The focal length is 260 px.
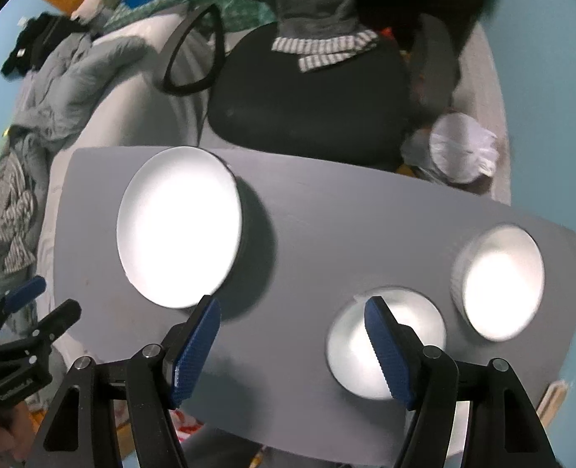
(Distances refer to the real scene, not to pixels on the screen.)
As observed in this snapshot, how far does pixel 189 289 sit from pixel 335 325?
15.0 cm

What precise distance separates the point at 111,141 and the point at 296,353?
0.843 metres

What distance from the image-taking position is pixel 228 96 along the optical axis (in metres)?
0.524

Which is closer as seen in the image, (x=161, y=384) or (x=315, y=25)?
(x=161, y=384)

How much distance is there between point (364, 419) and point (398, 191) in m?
0.265

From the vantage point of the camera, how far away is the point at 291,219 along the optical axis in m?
0.264

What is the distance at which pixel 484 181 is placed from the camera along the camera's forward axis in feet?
1.828

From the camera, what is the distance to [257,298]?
268 millimetres

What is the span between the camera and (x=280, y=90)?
502mm

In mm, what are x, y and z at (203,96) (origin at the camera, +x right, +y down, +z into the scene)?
(-385, -620, 990)

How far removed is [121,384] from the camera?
6.2 cm

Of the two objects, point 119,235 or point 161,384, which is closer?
point 161,384

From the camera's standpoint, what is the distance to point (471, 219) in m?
0.223

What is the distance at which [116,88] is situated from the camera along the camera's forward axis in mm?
645

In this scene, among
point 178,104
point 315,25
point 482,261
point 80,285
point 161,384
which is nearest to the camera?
point 161,384

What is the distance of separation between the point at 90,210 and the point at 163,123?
653 mm

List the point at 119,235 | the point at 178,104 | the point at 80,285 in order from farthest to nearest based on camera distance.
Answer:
1. the point at 178,104
2. the point at 80,285
3. the point at 119,235

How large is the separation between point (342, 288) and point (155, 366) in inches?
8.14

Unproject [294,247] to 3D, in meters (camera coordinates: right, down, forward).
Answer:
(0.007, 0.014, 0.262)

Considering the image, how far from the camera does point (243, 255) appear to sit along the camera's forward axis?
27.3cm

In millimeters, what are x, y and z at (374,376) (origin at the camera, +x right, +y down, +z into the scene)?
(86, 142, 216)

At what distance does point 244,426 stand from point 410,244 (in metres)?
0.307

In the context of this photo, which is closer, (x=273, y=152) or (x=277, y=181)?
(x=277, y=181)
